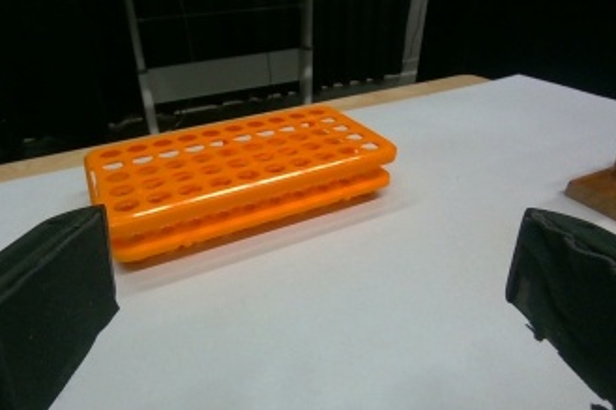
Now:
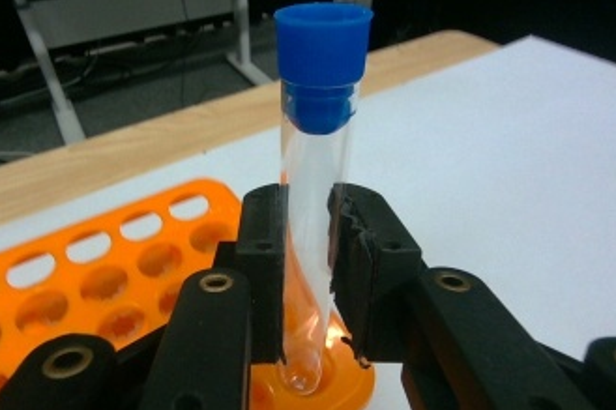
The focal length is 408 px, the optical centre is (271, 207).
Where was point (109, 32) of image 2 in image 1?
[200, 93]
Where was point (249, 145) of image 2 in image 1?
hidden
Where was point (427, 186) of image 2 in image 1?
[432, 132]
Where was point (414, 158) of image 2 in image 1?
[426, 123]
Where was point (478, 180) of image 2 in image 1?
[461, 131]
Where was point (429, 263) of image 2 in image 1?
[428, 156]
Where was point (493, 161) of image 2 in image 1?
[472, 125]
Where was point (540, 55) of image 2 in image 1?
[519, 83]
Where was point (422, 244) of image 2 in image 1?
[425, 150]
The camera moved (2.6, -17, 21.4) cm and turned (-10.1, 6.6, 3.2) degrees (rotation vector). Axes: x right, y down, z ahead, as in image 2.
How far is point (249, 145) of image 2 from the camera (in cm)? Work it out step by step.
Match in image 1: hidden, so can't triangulate
Depth by eye ≈ 30.2 cm
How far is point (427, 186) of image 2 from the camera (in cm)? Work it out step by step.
Match in image 1: (432, 132)
Lens distortion: small
Corrected for the turn = (432, 132) rotated by (10.1, -6.6, -3.2) degrees = (380, 51)
Disparity in y = 51 - 186 = -135 px
Pixels from centre = 51 - 207 = -156 px
Depth = (focal length · move down - pixels from centre · move ahead) / disparity = (408 · (-17) - (-156) · 21.4) / (-135) = (-6936 - (-3338.4)) / (-135) = -3597.6 / (-135) = 26.6 cm
